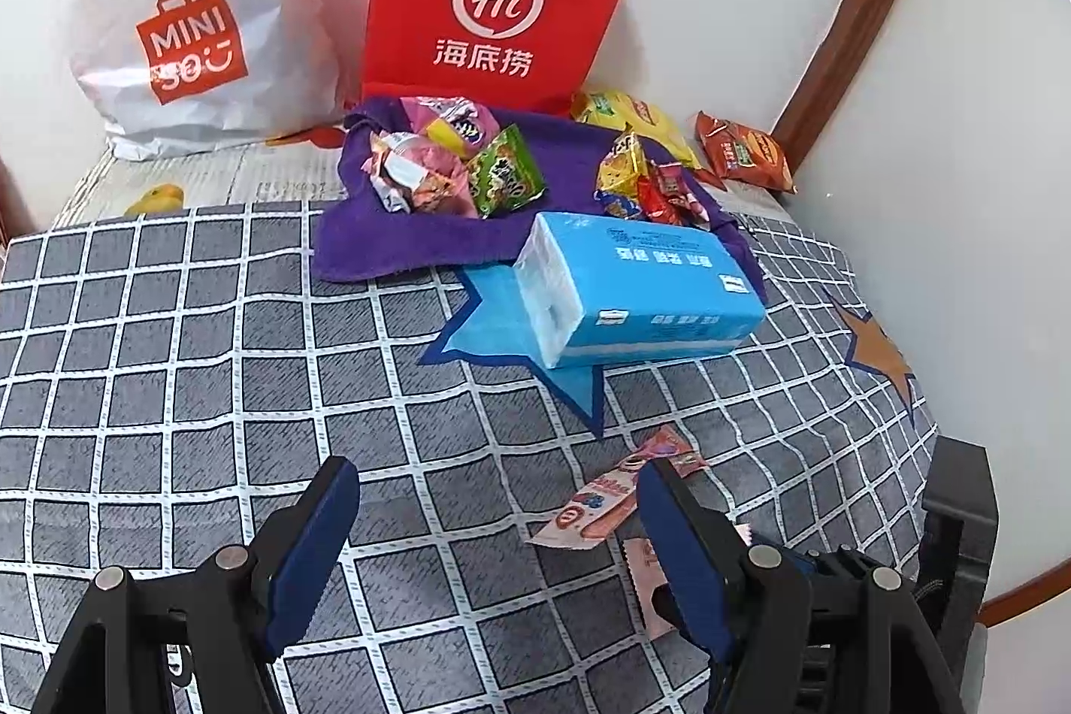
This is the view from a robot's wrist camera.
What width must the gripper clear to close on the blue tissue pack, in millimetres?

92 millimetres.

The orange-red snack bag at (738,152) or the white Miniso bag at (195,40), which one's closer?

The white Miniso bag.

